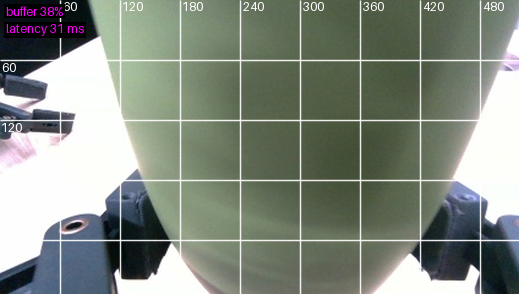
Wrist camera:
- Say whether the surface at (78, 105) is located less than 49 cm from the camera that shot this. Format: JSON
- {"answer": true}
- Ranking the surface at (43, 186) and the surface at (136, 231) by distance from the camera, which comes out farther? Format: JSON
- {"answer": "surface at (43, 186)"}
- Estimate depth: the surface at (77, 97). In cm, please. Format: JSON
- {"answer_cm": 35.7}
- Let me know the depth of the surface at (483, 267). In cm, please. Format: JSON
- {"answer_cm": 6.5}
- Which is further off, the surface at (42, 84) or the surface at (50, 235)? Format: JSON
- {"answer": "surface at (42, 84)"}
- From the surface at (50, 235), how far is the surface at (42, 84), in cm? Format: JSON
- {"answer_cm": 38.4}
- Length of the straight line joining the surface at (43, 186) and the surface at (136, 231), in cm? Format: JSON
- {"answer_cm": 26.7}
